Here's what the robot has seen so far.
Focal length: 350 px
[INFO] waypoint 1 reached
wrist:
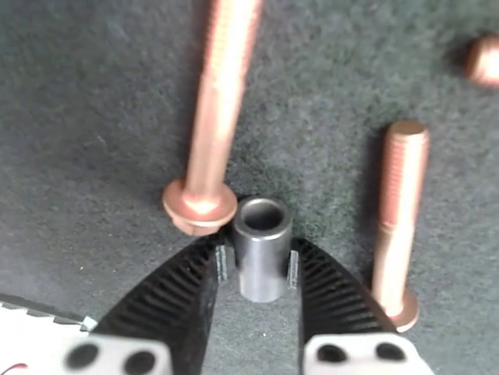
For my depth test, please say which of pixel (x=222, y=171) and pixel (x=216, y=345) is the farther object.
Pixel (x=216, y=345) is further.
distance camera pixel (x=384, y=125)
Estimated at 3.7 in.
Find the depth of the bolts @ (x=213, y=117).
That's 3.7 in.
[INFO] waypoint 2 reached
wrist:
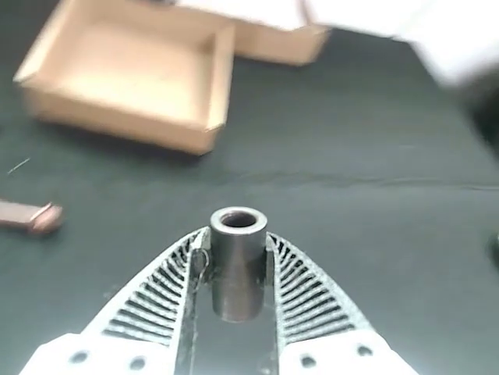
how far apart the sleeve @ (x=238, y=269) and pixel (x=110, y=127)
Just about 10.1 in.
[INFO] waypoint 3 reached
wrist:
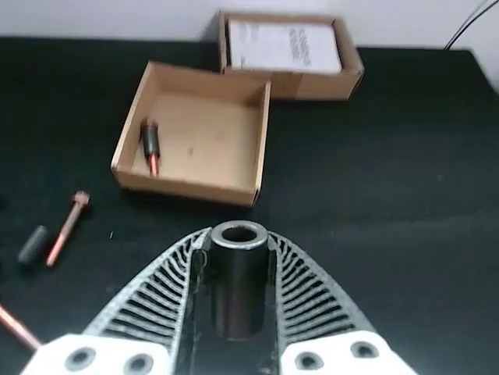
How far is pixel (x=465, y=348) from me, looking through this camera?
It's about 13.8 in away.
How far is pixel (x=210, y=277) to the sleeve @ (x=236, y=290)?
The distance is about 0.4 in.
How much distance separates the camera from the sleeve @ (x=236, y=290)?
I'd estimate 4.8 in.
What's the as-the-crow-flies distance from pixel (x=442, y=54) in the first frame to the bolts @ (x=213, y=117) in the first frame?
Straight line: 2.2 in.
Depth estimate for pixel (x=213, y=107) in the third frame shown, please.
19.0 in from the camera.
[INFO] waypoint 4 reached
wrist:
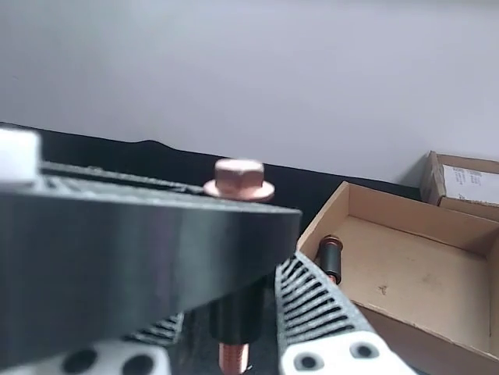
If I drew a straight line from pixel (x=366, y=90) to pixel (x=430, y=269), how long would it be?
8.8 in or so.
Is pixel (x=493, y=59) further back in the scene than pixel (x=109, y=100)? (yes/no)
No.
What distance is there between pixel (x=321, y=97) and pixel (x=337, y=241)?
Approximately 8.4 in.
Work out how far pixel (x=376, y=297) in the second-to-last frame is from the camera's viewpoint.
It's about 14.5 in away.
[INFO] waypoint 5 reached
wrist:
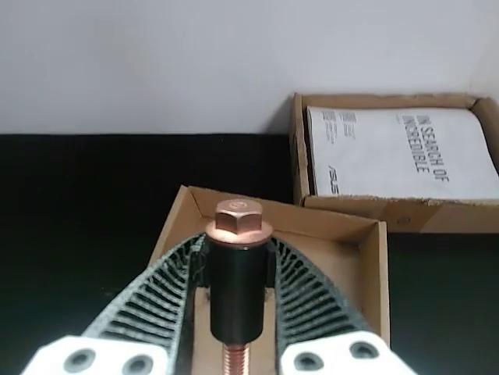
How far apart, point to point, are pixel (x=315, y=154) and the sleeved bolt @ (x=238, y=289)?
About 8.5 in, straight-line.
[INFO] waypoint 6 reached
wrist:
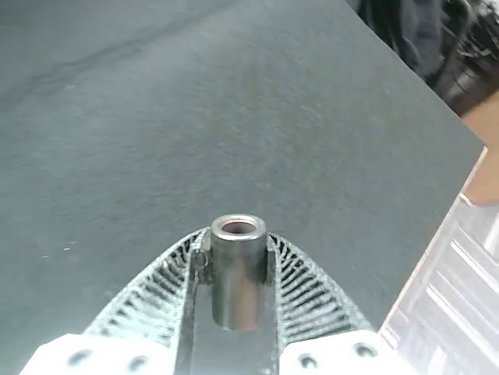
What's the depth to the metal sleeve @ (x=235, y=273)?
Roughly 4.7 in.
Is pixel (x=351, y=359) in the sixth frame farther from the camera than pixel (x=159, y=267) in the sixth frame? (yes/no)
No.
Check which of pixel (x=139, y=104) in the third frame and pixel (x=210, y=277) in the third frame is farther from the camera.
Looks like pixel (x=139, y=104) in the third frame.
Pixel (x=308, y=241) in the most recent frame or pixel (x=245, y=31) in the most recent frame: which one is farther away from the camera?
Pixel (x=245, y=31) in the most recent frame is the more distant one.
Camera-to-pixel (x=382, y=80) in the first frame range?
3.4 in from the camera.
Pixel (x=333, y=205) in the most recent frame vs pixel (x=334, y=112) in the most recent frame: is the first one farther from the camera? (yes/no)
No.
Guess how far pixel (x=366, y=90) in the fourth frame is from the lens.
I'd say 17.1 in.
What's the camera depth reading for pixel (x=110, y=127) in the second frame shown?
It's roughly 13.0 in from the lens.
